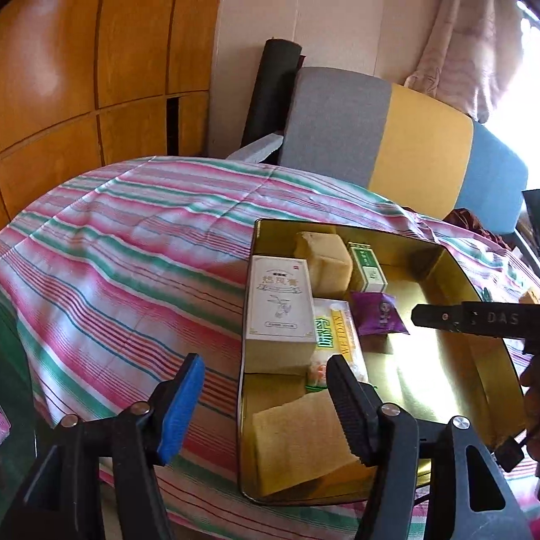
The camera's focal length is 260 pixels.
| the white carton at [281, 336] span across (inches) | 2.0 |
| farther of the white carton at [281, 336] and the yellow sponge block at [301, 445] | white carton |
